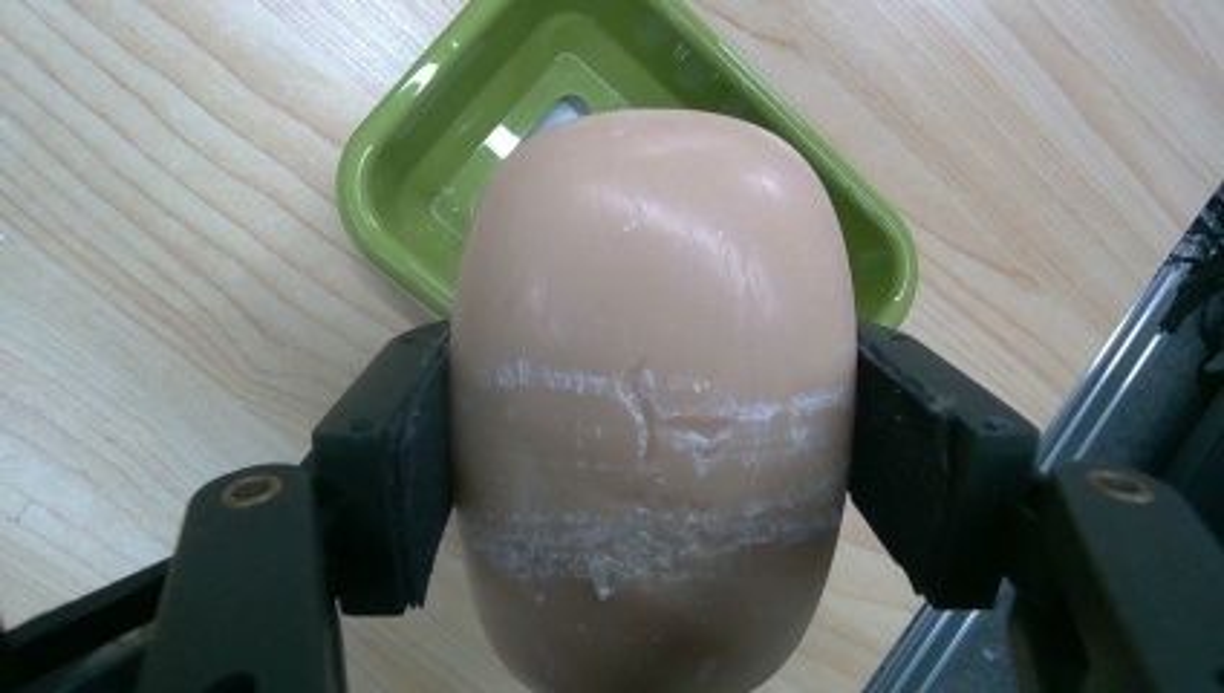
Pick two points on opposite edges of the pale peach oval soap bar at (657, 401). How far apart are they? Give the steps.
True size ~ 5.3 cm
Edge pixels: (454, 401), (850, 401)
Size in pixels = 850 - 454 = 396 px
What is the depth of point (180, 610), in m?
0.05
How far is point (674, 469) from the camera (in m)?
0.07
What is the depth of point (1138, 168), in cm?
21.2
